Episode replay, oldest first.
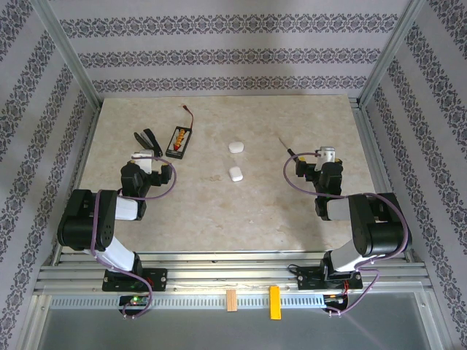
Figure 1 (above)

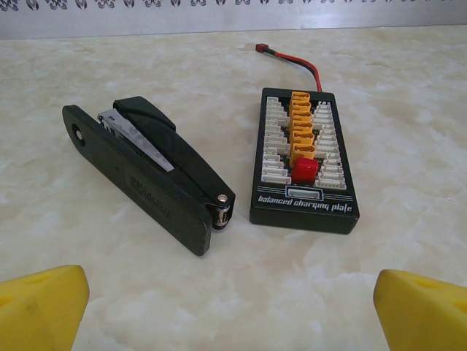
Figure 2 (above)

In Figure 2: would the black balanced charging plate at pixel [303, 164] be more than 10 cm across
No.
